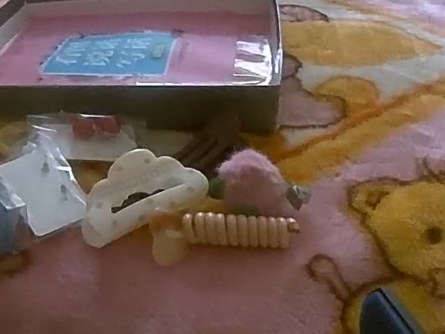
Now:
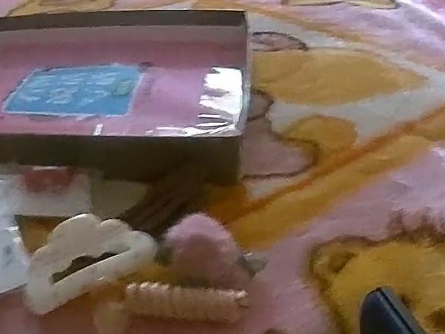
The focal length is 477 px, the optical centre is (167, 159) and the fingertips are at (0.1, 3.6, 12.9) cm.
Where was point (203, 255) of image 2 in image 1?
[254, 185]
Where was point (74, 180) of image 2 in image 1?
[121, 128]
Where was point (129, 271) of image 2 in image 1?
[184, 204]
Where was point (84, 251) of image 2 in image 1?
[139, 185]
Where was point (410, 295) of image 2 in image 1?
[441, 226]
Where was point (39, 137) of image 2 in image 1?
[87, 88]
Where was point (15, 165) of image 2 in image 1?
[62, 114]
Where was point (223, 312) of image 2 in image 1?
[275, 238]
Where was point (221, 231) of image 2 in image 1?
[269, 165]
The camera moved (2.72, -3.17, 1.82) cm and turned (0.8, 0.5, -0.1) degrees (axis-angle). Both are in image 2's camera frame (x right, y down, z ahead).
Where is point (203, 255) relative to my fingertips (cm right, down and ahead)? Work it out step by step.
Same point in image 1: (254, 185)
Lens distortion: small
With the camera's turn undone = (254, 185) rotated by (-0.8, -0.5, 0.1) degrees = (250, 192)
Disparity in y = 192 − 255 = -63 px
Pixels from centre = 192 − 159 = 33 px
Depth = (focal length × move down − pixels from centre × move ahead) ÷ disparity = (477 × (-3.17) − 33 × 1.82) ÷ (-63) = (-1512.09 − 60.06) ÷ (-63) = -1572.15 ÷ (-63) = 25.0 cm
Right of the camera = (x − centre x) × depth ÷ focal length = (203 − 167) × 25.0 ÷ 477 = 1.9 cm
Down from the camera = (y − centre y) × depth ÷ focal length = (255 − 159) × 25.0 ÷ 477 = 5.0 cm
Offset = (right, down, depth) − fingertips = (1.9, 5.0, 25.0) − (0.1, 3.6, 12.9) = (1.8, 1.4, 12.1) cm
Between the fingers? no
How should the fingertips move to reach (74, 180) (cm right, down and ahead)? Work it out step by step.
Same point in image 1: (121, 128)
Lens distortion: small
With the camera's turn undone = (121, 128) rotated by (-0.8, -0.5, 0.1) degrees = (117, 135)
Disparity in y = 135 − 180 = -45 px
Pixels from centre = 135 − 159 = -24 px
Depth = (focal length × move down − pixels from centre × move ahead) ÷ disparity = (477 × (-3.17) − (-24) × 1.82) ÷ (-45) = (-1512.09 − (-43.68)) ÷ (-45) = -1468.41 ÷ (-45) = 32.6 cm
Right of the camera = (x − centre x) × depth ÷ focal length = (74 − 167) × 32.6 ÷ 477 = -6.4 cm
Down from the camera = (y − centre y) × depth ÷ focal length = (180 − 159) × 32.6 ÷ 477 = 1.4 cm
Offset = (right, down, depth) − fingertips = (-6.4, 1.4, 32.6) − (0.1, 3.6, 12.9) = (-6.5, -2.2, 19.7) cm
Between the fingers? no
